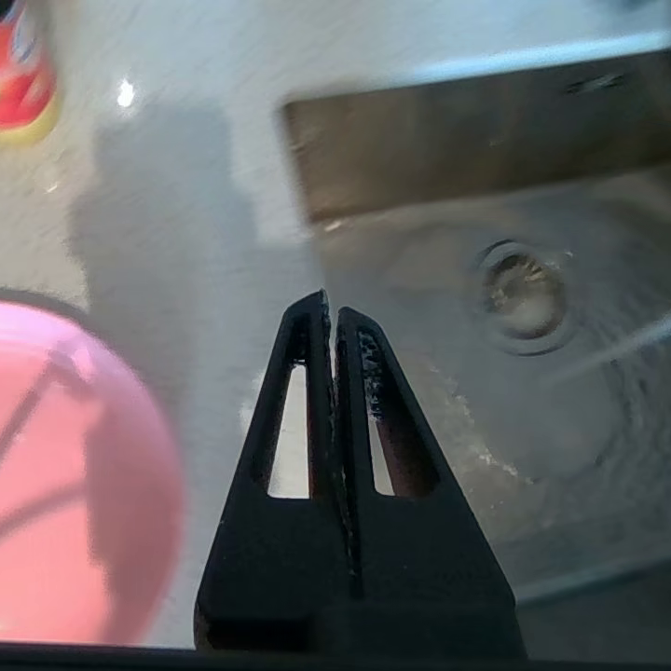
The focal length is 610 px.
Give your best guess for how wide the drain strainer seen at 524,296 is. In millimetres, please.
90 millimetres
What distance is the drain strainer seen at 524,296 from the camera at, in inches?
23.8 inches
